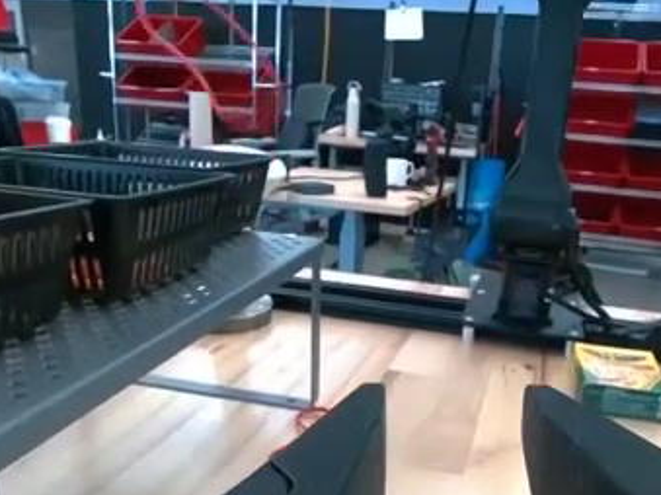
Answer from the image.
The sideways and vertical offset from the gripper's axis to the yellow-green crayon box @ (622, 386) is 6.7 inches to the right and 7.2 inches down.
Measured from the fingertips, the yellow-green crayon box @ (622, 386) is 17.6 inches away.
